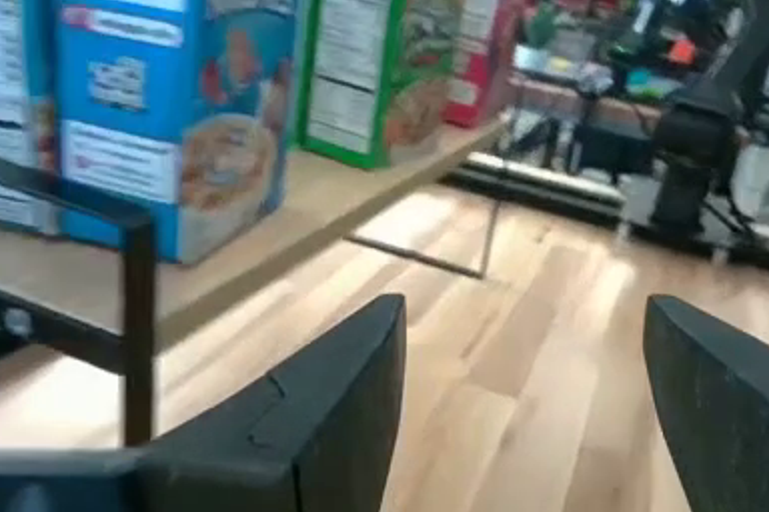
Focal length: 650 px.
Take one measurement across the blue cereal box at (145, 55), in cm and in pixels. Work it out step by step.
True size ≈ 7.5 cm
Edges: (61, 55), (293, 55)
Size in the image = 293 − 61 = 232 px
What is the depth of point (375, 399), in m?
0.083
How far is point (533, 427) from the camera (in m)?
0.394
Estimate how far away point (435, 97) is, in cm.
35.9
